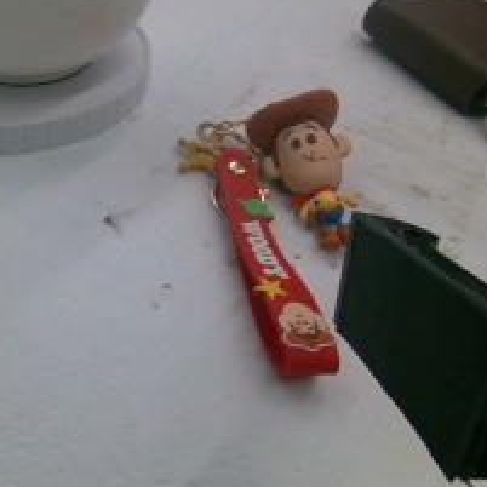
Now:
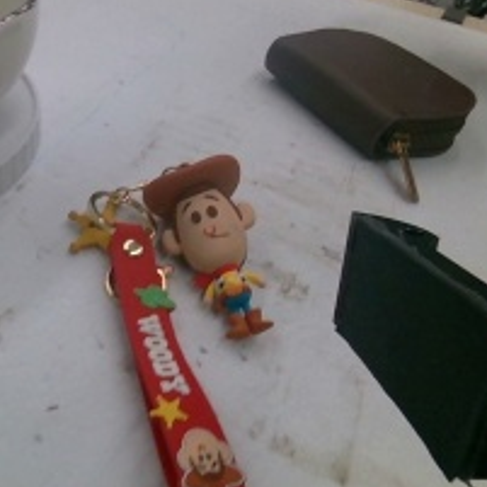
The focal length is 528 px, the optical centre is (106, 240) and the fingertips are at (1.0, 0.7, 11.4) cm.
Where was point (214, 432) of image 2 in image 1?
[310, 307]
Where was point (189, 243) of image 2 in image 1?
[289, 167]
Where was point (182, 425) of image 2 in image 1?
[283, 298]
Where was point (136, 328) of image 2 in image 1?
[241, 228]
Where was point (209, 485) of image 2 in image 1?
[306, 342]
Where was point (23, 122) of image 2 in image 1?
[136, 64]
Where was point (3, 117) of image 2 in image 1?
[120, 59]
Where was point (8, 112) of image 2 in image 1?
[124, 55]
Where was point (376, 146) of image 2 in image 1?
[472, 102]
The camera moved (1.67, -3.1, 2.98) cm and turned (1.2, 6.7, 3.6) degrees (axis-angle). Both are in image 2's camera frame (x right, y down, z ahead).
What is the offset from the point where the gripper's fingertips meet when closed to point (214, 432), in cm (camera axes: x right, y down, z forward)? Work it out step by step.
Match in image 1: (310, 307)
Lens distortion: small
With the camera's turn undone = (310, 307) rotated by (-1.2, -6.7, -3.6) degrees = (246, 305)
Disparity in y = 305 - 432 = -127 px
Pixels from centre = 305 - 240 = 65 px
Depth = (focal length × move down - pixels from centre × move ahead) / disparity = (528 × (-3.1) - 65 × 2.98) / (-127) = (-1636.8 - 193.7) / (-127) = -1830.5 / (-127) = 14.4 cm
Right of the camera = (x - centre x) × depth / focal length = (214 - 106) × 14.4 / 528 = 2.9 cm
Down from the camera = (y - centre y) × depth / focal length = (432 - 240) × 14.4 / 528 = 5.2 cm
Offset = (right, down, depth) - fingertips = (2.9, 5.2, 14.4) - (1.0, 0.7, 11.4) = (1.9, 4.5, 3.0) cm
Is that point where the fingertips would close? no
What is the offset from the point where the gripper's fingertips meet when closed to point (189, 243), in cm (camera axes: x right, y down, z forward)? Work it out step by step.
Match in image 1: (289, 167)
Lens distortion: small
With the camera's turn undone = (289, 167) rotated by (-1.2, -6.7, -3.6) degrees = (218, 171)
Disparity in y = 171 - 243 = -72 px
Pixels from centre = 171 - 240 = -69 px
Depth = (focal length × move down - pixels from centre × move ahead) / disparity = (528 × (-3.1) - (-69) × 2.98) / (-72) = (-1636.8 - (-205.62)) / (-72) = -1431.18 / (-72) = 19.9 cm
Right of the camera = (x - centre x) × depth / focal length = (189 - 106) × 19.9 / 528 = 3.1 cm
Down from the camera = (y - centre y) × depth / focal length = (243 - 240) × 19.9 / 528 = 0.1 cm
Offset = (right, down, depth) - fingertips = (3.1, 0.1, 19.9) - (1.0, 0.7, 11.4) = (2.1, -0.6, 8.5) cm
Is that point where the fingertips would close? no
